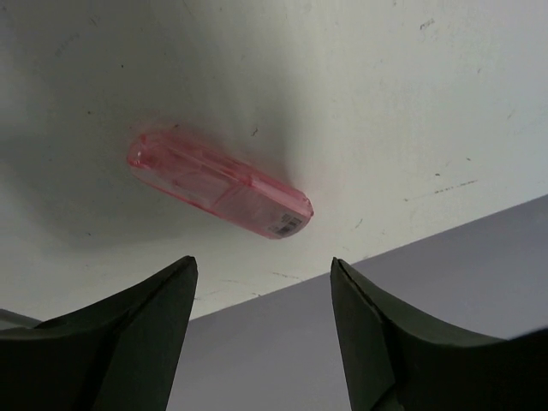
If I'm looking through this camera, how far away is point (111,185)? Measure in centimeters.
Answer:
13 centimeters
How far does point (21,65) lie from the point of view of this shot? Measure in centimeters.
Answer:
9 centimeters
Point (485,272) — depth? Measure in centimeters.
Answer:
25 centimeters
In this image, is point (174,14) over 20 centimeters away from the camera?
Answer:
no
